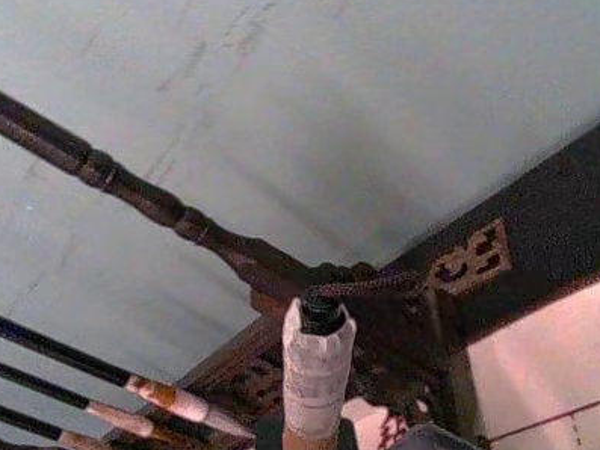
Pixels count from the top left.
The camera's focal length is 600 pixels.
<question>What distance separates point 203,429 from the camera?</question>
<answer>35.5 centimeters</answer>
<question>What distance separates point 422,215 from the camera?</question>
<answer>37.8 centimeters</answer>
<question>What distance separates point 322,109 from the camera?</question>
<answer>32.4 centimeters</answer>
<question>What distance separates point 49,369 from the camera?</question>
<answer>54.1 centimeters</answer>
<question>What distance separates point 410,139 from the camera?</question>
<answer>33.6 centimeters</answer>
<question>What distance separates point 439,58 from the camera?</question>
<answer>29.9 centimeters</answer>
